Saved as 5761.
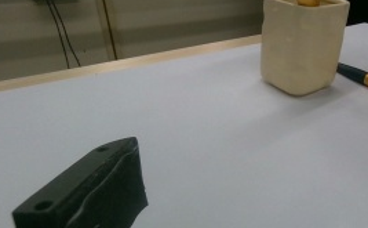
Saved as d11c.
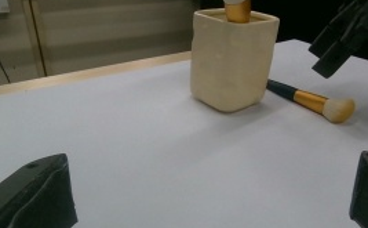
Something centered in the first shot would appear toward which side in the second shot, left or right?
Left.
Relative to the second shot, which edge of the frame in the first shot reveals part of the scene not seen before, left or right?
Left.
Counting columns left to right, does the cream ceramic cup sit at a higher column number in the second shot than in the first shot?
No.
